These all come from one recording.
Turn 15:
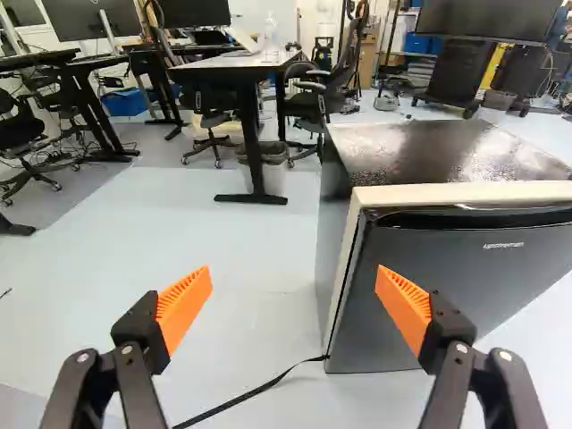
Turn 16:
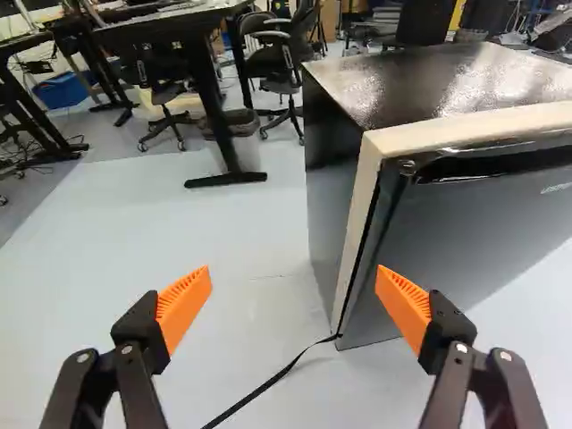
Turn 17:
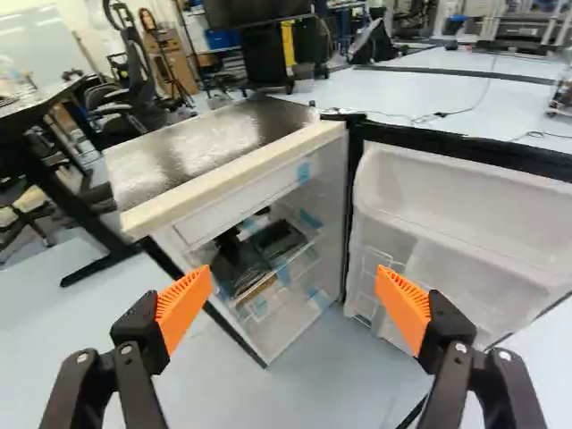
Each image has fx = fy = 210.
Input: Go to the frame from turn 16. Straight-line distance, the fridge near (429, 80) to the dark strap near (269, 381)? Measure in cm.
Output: 92.6
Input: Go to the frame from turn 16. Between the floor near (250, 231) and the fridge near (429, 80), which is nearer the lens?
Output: fridge
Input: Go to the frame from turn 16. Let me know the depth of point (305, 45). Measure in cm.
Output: 136.7
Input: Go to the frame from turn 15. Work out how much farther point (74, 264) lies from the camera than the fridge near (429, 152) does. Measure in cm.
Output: 80.4
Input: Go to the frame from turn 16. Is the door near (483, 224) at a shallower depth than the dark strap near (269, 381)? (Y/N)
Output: Y
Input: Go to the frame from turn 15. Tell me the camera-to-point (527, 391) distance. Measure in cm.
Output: 8.3
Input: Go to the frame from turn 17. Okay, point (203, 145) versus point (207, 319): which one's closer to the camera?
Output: point (203, 145)
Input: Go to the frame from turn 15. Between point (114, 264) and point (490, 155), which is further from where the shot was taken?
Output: point (114, 264)
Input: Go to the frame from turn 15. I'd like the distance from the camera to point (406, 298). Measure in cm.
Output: 13.6
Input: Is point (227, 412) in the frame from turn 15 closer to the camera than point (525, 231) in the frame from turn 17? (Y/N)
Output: N
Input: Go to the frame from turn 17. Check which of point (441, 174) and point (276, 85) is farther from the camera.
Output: point (276, 85)
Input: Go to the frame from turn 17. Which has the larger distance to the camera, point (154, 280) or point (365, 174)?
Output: point (154, 280)
